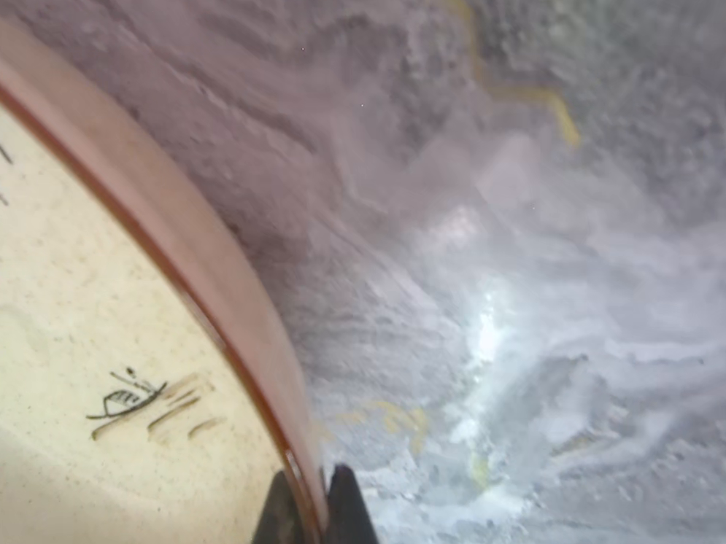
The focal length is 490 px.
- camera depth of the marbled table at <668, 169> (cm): 9.7
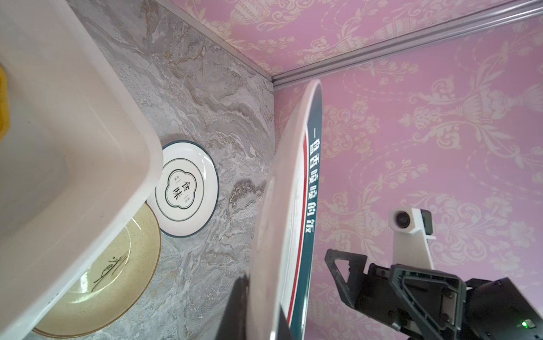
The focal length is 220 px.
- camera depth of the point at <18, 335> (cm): 13.3
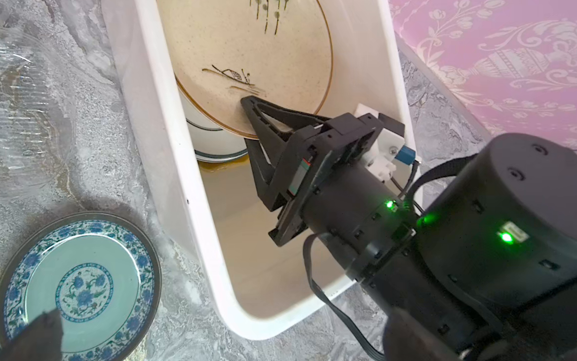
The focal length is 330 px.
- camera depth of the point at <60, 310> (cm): 30.4
